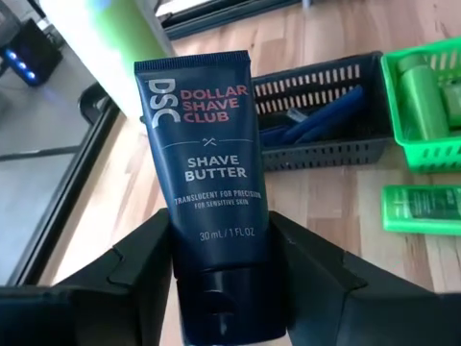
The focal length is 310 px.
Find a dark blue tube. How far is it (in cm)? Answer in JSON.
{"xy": [195, 87], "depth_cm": 9.5}
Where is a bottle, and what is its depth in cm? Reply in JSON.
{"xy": [417, 80], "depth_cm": 26.1}
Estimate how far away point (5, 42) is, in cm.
306.6
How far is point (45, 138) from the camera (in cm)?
251.5
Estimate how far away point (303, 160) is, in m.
0.304
